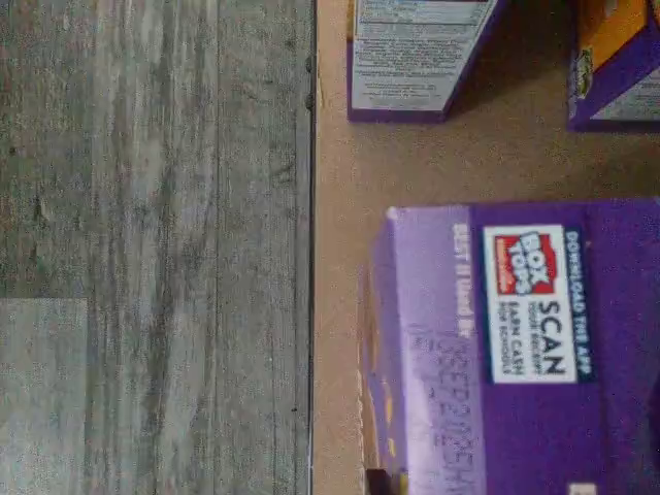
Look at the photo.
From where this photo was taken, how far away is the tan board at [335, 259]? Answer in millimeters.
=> 305
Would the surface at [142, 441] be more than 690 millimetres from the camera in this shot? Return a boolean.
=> False
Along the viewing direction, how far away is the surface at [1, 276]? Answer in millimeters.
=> 372
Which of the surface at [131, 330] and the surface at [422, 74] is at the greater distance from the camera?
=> surface at [131, 330]
